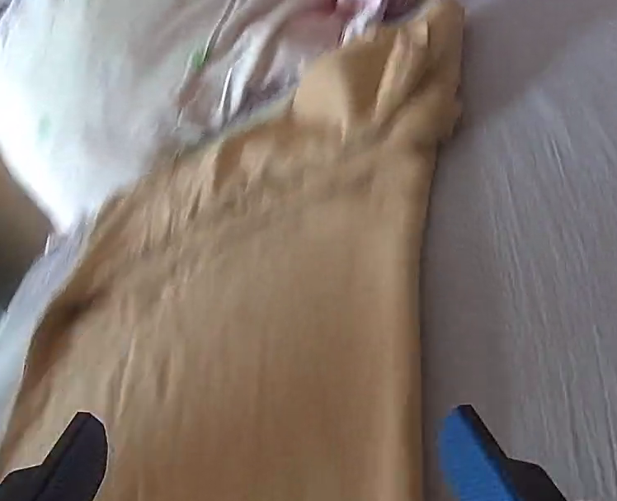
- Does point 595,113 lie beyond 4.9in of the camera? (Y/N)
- Y
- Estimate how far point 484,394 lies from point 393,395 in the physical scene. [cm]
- 3.4cm
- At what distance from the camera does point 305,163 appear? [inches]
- 14.1in
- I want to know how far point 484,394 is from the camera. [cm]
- 17.6cm
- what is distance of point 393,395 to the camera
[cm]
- 18.5cm
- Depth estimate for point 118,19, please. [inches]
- 17.9in
